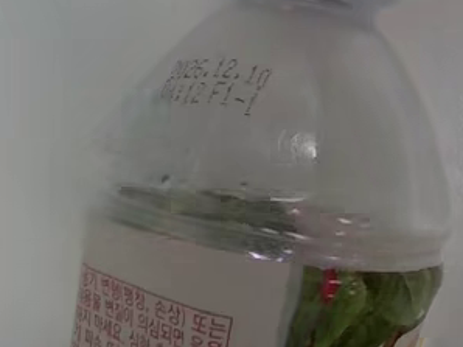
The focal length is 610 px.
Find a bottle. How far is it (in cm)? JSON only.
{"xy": [260, 271], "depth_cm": 8.8}
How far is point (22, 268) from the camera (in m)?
0.18
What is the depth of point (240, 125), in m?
0.09
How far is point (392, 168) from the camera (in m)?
0.10
